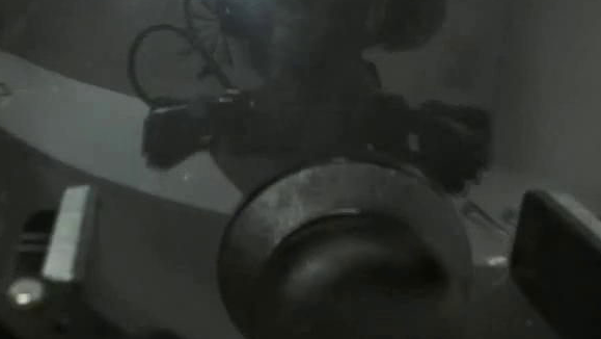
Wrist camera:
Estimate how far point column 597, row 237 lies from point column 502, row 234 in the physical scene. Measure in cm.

Roughly 7 cm.

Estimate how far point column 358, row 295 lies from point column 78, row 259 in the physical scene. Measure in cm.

Roughly 7 cm.

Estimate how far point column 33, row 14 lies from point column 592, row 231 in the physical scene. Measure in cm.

Roughly 14 cm.

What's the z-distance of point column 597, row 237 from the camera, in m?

Roughly 0.15 m.

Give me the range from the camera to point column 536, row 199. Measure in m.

Roughly 0.17 m.

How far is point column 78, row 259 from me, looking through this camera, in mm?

Roughly 124 mm.

